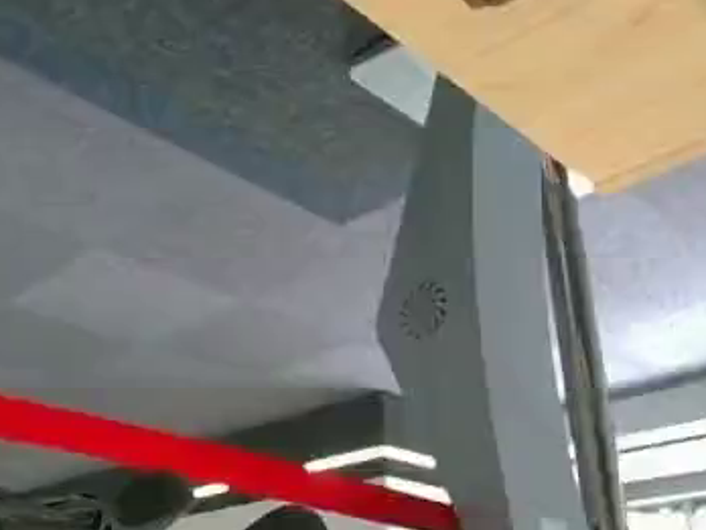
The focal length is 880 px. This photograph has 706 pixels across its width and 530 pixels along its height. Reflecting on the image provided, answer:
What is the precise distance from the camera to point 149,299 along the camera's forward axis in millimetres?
2527

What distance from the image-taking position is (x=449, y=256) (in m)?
1.317

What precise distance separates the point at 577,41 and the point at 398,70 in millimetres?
1119

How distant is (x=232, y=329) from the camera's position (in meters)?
2.759

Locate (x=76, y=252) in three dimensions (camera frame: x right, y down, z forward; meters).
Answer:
(-0.724, -0.031, 2.249)

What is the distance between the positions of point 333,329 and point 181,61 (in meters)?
1.351

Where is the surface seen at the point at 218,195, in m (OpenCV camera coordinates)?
(-0.312, -0.155, 2.012)

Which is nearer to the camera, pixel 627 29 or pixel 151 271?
pixel 627 29

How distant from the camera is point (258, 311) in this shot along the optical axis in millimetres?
2628

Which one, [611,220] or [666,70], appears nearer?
[666,70]

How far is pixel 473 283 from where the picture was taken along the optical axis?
1.274 metres

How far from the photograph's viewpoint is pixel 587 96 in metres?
0.493

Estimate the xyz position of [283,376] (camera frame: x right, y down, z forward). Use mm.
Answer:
(-260, 410, 3176)

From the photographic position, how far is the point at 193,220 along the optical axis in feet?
6.895

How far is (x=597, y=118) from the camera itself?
1.679 ft

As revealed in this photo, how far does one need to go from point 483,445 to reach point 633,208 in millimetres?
1074

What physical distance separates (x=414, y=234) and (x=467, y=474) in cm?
38.5

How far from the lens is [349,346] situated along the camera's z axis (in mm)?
2903

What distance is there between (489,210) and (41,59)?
33.00 inches

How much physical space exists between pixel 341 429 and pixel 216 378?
558mm
